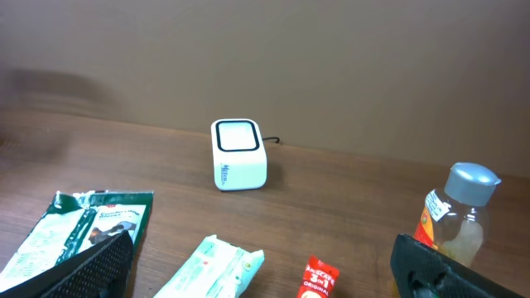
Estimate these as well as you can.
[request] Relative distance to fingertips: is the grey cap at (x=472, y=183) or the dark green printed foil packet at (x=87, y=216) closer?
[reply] It would be the grey cap.
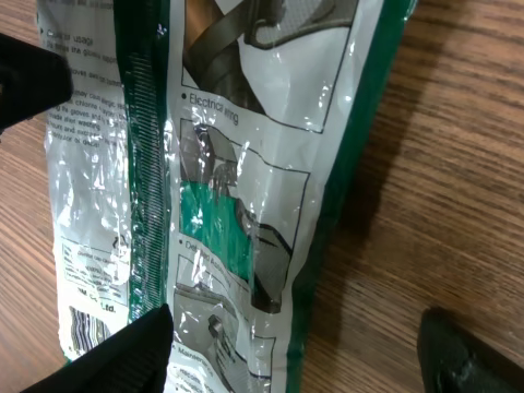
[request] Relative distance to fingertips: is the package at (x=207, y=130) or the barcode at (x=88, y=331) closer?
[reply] It would be the package.
